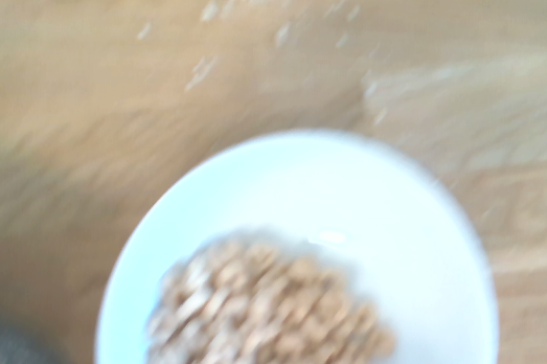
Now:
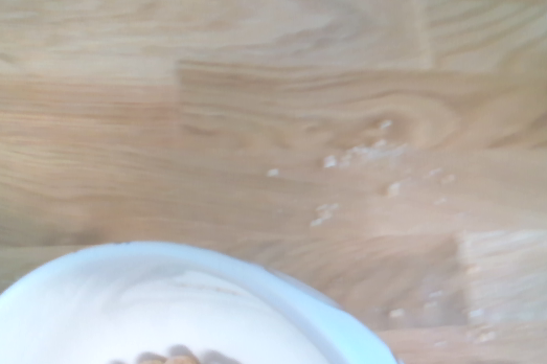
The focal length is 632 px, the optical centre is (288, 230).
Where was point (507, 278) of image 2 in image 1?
[422, 125]
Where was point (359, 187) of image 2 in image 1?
[243, 38]
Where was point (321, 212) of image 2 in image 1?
[199, 71]
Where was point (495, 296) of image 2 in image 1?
[403, 147]
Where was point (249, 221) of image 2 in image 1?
[119, 87]
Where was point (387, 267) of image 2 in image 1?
[273, 124]
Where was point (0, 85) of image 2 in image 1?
out of view
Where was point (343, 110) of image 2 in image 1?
out of view
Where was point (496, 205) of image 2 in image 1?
[414, 40]
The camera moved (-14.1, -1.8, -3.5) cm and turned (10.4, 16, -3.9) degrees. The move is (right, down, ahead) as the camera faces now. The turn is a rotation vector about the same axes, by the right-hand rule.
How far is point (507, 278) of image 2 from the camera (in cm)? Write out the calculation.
Match in image 1: (422, 125)
Lens distortion: small
With the camera's turn undone = (422, 125) rotated by (-10.4, -16, 3.9) degrees = (245, 245)
Shift in x = 245 - 507 = -262 px
Pixels from centre = 245 - 288 = -43 px
Depth = (focal length * move right - pixels from centre * move ahead) / shift = (632 * (-14.1) - (-43) * (-3.5)) / (-262) = (-8911.2 - 150.5) / (-262) = -9061.7 / (-262) = 34.6 cm
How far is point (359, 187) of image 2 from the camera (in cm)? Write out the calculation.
Match in image 1: (243, 38)
Lens distortion: small
With the camera's turn undone = (243, 38) rotated by (-10.4, -16, 3.9) degrees = (72, 143)
Shift in x = 72 - 359 = -287 px
Pixels from centre = 72 - 288 = -216 px
Depth = (focal length * move right - pixels from centre * move ahead) / shift = (632 * (-14.1) - (-216) * (-3.5)) / (-287) = (-8911.2 - 756) / (-287) = -9667.2 / (-287) = 33.7 cm
